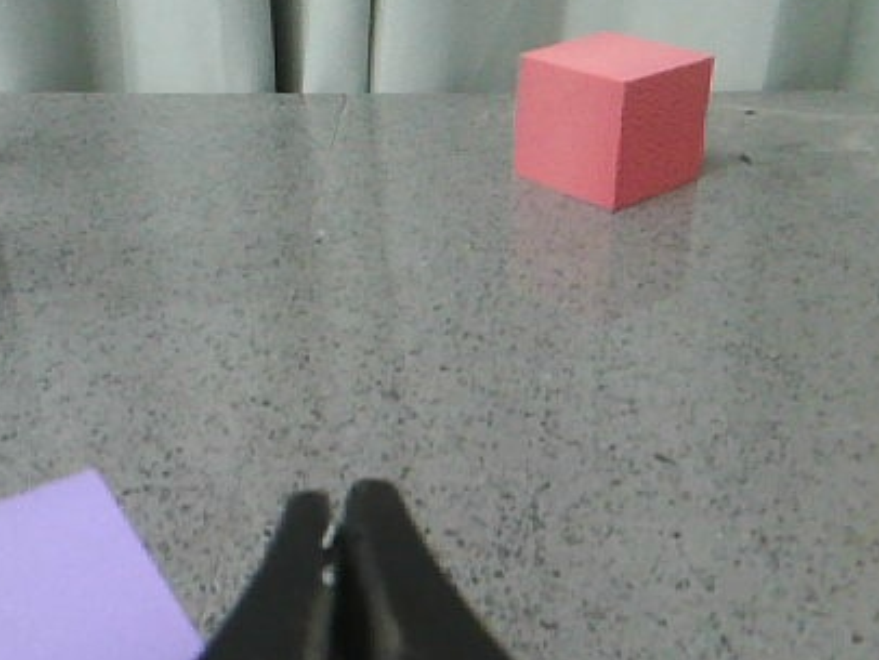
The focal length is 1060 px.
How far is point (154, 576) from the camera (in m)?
0.188
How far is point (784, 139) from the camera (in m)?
0.543
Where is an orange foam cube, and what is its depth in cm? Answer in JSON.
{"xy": [609, 104], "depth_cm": 45.4}
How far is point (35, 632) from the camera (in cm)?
17.7
